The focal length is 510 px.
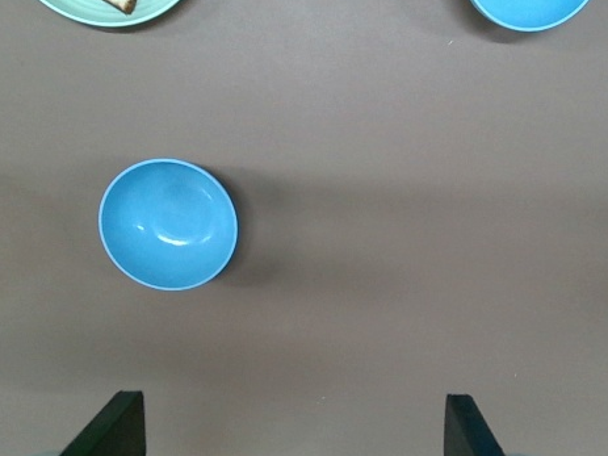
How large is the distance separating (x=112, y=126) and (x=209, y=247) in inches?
6.32

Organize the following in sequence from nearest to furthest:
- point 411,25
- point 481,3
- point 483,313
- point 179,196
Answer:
point 481,3 → point 411,25 → point 179,196 → point 483,313

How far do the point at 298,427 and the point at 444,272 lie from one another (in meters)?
0.261

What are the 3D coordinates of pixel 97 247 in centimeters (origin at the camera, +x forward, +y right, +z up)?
(57.0, -22.6, -2.1)

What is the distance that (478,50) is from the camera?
1.671 ft

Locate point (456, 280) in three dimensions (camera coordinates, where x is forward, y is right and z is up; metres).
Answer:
(0.578, 0.175, -0.060)

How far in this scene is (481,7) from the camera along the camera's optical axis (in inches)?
18.04

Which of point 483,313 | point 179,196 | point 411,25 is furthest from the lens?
point 483,313

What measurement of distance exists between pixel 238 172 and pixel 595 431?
55.1 centimetres

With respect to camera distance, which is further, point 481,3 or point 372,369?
point 372,369

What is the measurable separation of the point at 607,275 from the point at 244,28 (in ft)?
1.610

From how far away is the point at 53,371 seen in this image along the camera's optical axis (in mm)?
611

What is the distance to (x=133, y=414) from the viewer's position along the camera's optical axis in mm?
146

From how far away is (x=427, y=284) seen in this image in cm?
58.0

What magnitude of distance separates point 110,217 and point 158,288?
85 millimetres

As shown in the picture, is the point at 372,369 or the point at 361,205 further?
the point at 372,369

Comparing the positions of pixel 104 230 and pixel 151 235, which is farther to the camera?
pixel 151 235

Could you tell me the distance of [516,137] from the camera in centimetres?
53.3

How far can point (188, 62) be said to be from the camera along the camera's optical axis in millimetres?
515

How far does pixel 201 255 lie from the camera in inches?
21.55

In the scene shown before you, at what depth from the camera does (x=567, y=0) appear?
463 millimetres

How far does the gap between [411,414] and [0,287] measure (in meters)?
0.500

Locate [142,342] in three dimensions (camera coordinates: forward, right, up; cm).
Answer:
(60.0, -18.6, -13.2)
